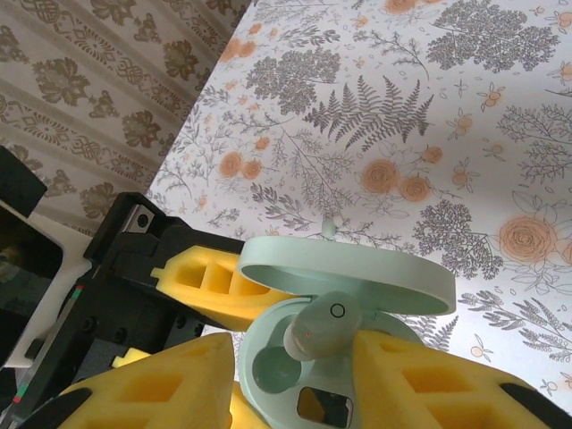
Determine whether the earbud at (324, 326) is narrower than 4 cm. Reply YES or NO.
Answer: YES
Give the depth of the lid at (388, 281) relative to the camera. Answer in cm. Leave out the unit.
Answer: 8
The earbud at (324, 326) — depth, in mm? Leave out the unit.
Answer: 96
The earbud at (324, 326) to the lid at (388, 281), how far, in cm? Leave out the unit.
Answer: 3
